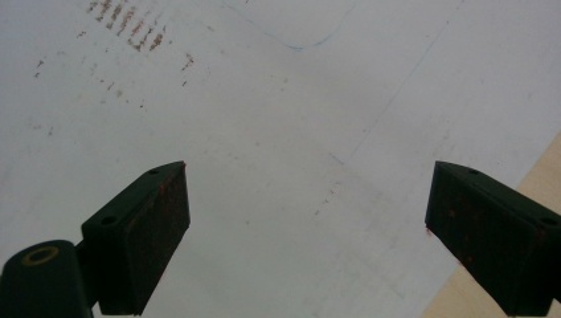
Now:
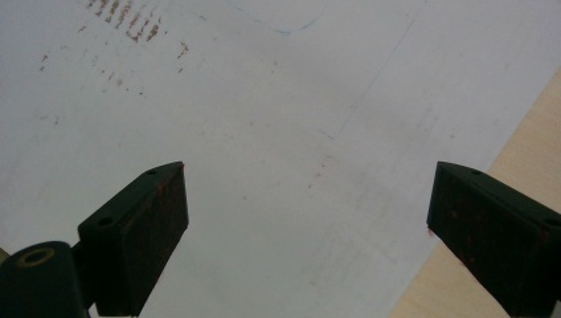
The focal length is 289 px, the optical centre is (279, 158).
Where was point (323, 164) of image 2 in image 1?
[332, 191]
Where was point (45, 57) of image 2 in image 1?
[41, 63]
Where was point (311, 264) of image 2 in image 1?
[315, 295]
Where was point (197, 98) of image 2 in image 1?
[201, 114]
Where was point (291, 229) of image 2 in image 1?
[296, 258]
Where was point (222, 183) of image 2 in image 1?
[225, 206]
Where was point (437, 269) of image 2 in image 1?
[446, 304]
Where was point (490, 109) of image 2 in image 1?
[510, 139]
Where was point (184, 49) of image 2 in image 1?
[189, 61]
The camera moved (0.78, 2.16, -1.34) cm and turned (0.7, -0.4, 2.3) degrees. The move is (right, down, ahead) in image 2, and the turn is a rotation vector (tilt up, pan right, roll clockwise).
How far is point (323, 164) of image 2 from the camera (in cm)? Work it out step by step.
In image 1: (332, 191)
Lens distortion: small
With the camera's turn undone = (332, 191) rotated by (-0.7, 0.4, -2.3) degrees = (336, 192)
Disparity in y = 192 - 164 = 28 px
Pixels from centre = 192 - 158 = 34 px
Depth = (focal length * move down - pixels from centre * move ahead) / disparity = (289 * 2.16 - 34 * (-1.34)) / 28 = (624.24 - (-45.56)) / 28 = 669.8 / 28 = 23.9 cm
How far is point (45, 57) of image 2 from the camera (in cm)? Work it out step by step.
In image 1: (41, 63)
Lens distortion: small
With the camera's turn undone = (41, 63) rotated by (-0.7, 0.4, -2.3) degrees = (42, 77)
Disparity in y = 77 - 57 = 20 px
Pixels from centre = 77 - 158 = -81 px
Depth = (focal length * move down - pixels from centre * move ahead) / disparity = (289 * 2.16 - (-81) * (-1.34)) / 20 = (624.24 - 108.54) / 20 = 515.7 / 20 = 25.8 cm
